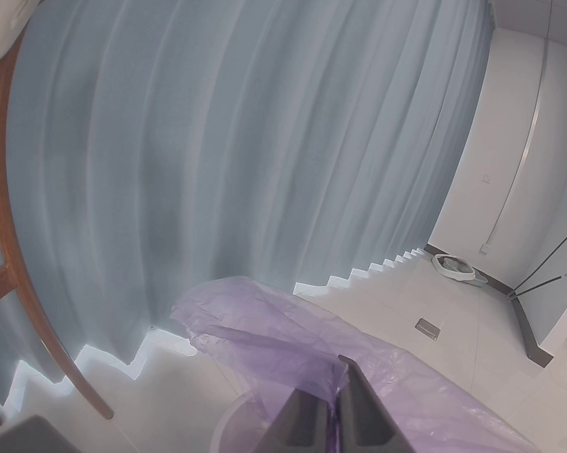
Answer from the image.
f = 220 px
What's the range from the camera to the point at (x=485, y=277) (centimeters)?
That's 135.3 centimeters.
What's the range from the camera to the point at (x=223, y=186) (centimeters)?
That's 53.9 centimeters.
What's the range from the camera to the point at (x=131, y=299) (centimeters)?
That's 44.7 centimeters.
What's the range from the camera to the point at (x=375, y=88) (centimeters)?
That's 62.2 centimeters.
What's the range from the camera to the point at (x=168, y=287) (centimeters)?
That's 49.0 centimeters.
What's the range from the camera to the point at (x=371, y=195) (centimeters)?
That's 89.7 centimeters.
